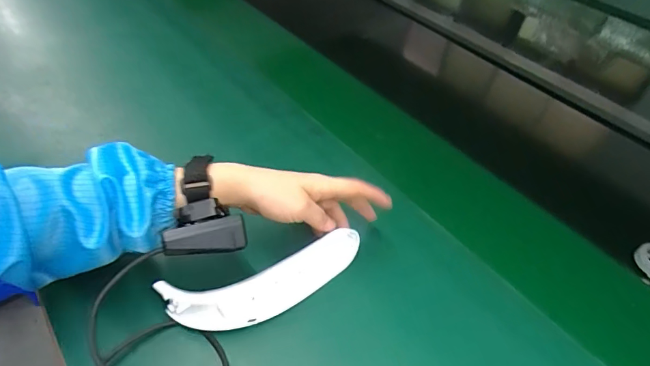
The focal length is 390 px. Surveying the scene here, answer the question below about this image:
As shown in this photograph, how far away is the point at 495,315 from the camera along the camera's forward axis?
1.326ft

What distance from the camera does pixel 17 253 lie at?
30.0cm

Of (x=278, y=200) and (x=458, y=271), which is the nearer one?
(x=278, y=200)

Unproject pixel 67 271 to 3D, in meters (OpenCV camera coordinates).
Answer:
(-0.228, 0.078, 0.349)

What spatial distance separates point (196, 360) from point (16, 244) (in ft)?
0.57

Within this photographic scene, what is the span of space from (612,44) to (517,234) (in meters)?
1.53

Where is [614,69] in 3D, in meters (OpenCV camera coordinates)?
(1.468, -0.576, 1.995)

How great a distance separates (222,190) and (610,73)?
2.36 metres

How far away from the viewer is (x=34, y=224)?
1.015 ft

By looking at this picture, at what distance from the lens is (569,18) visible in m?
1.58

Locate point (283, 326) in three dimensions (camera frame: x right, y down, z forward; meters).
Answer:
(-0.040, 0.137, 0.377)

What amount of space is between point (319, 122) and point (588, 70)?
207.9 cm

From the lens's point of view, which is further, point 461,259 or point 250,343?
point 461,259

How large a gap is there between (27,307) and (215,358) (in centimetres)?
108.0

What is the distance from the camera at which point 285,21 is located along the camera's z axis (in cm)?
104.2

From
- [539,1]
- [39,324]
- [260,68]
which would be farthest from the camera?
[539,1]

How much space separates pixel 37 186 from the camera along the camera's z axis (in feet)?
1.00

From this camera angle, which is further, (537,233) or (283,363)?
(537,233)

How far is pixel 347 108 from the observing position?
0.58 m

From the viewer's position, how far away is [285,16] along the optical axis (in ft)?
3.34

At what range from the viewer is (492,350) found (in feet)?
1.25

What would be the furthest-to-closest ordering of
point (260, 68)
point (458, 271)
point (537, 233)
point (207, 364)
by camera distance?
point (260, 68) → point (537, 233) → point (458, 271) → point (207, 364)

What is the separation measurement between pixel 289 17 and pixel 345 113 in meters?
0.56
